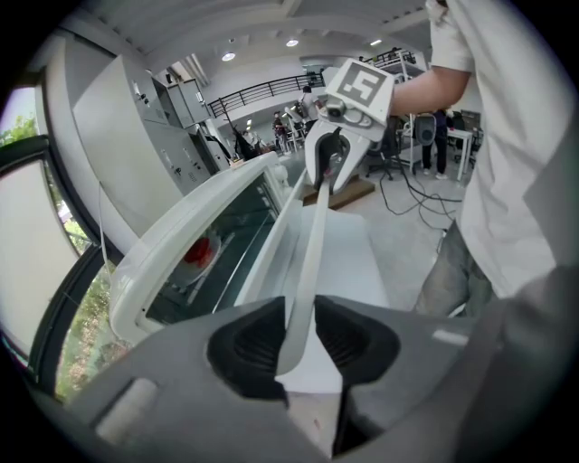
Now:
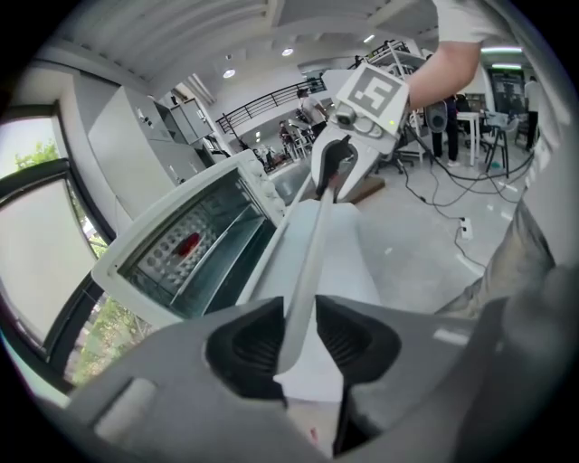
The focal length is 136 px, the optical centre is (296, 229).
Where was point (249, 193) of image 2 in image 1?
[270, 200]
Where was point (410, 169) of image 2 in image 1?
[400, 176]
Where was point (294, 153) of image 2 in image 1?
[285, 145]
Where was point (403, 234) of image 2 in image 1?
[390, 239]
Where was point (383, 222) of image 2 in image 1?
[371, 226]
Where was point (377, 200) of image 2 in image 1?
[367, 203]
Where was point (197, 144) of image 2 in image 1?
[192, 128]
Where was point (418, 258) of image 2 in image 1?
[403, 262]
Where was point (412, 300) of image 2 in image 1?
[397, 301]
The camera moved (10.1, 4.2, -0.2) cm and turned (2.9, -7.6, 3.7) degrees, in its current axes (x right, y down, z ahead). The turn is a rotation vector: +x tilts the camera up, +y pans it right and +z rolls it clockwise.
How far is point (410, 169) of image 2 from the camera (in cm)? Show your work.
In image 1: (400, 176)
Lens distortion: too large to triangulate
Estimated depth ≈ 161.4 cm
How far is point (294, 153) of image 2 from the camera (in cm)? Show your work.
In image 1: (285, 145)
Lens distortion: too large to triangulate
Estimated depth ≈ 469.2 cm
